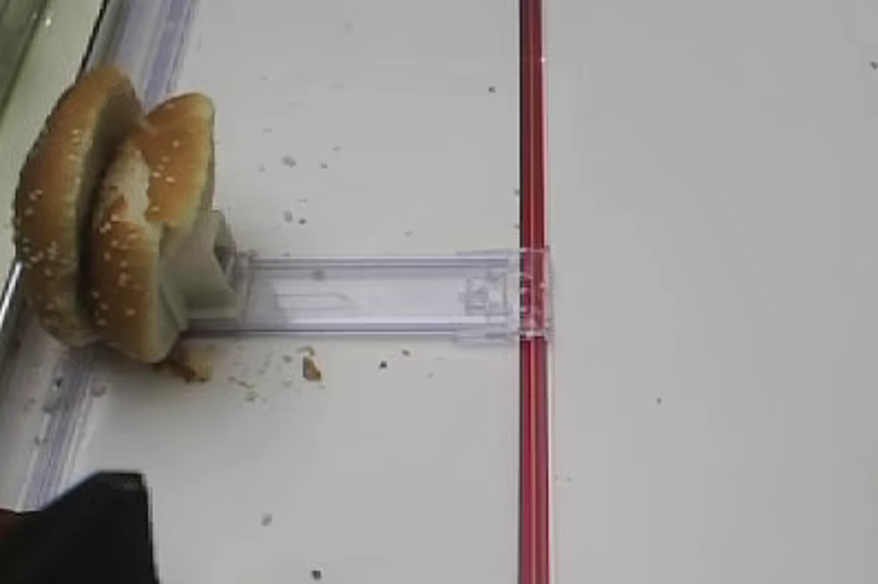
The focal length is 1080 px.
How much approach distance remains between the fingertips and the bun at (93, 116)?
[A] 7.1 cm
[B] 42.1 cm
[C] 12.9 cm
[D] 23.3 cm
[D]
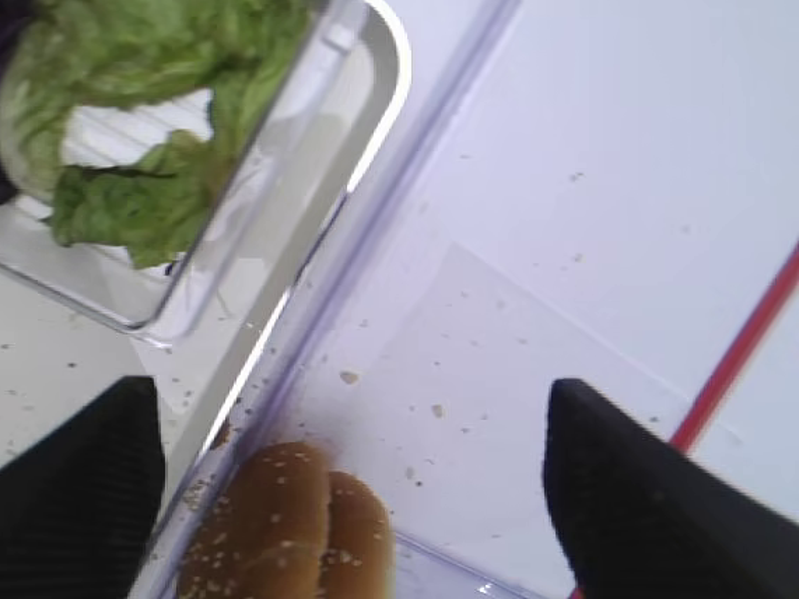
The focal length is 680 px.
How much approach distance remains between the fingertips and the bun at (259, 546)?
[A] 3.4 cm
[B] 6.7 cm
[B]
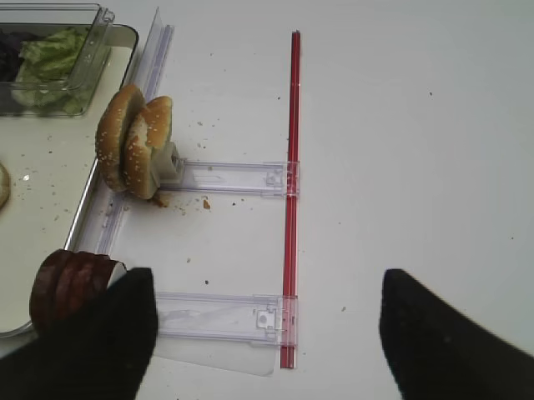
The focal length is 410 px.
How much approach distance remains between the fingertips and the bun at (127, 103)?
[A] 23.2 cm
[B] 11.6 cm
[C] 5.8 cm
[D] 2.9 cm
[A]
